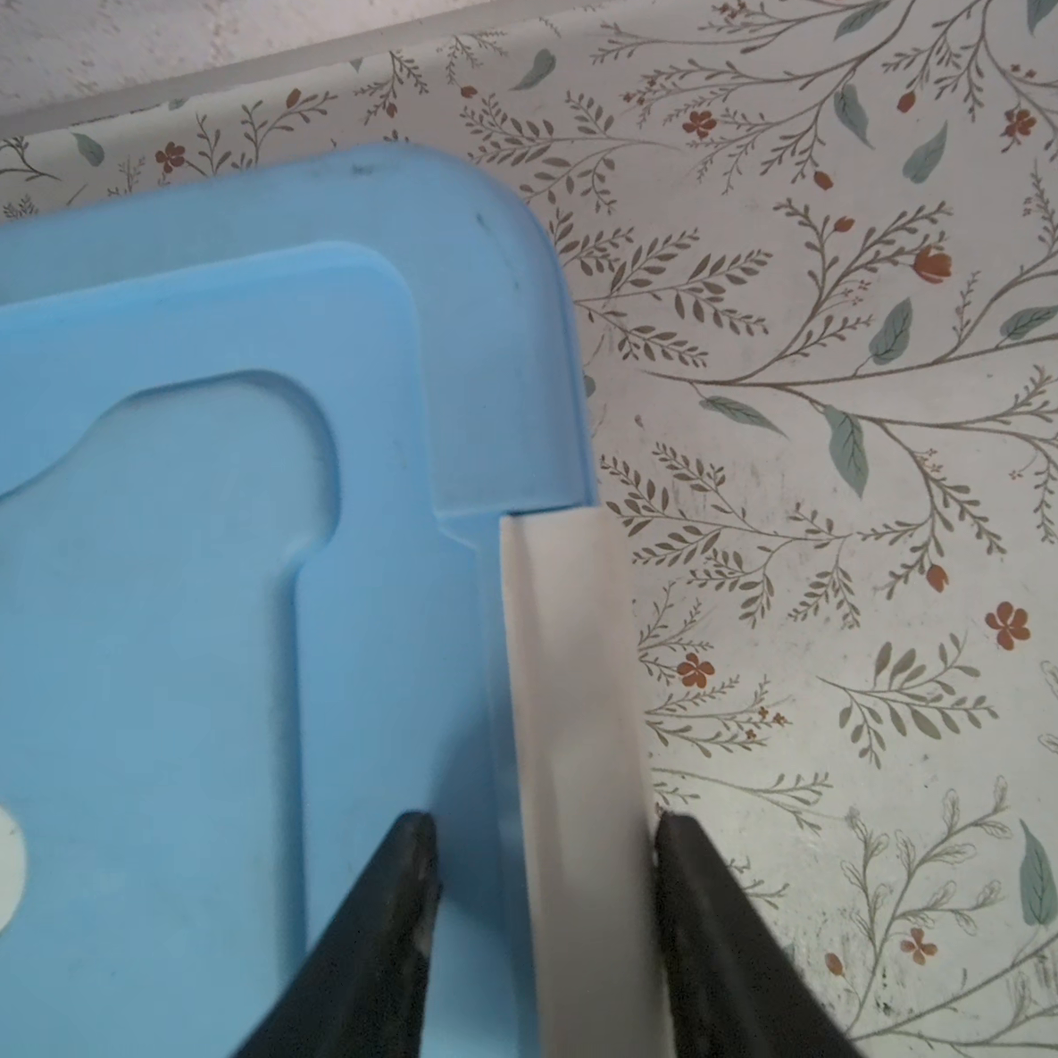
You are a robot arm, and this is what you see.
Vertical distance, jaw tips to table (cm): 18
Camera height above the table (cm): 28
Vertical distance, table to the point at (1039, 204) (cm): 0
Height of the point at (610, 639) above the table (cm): 18
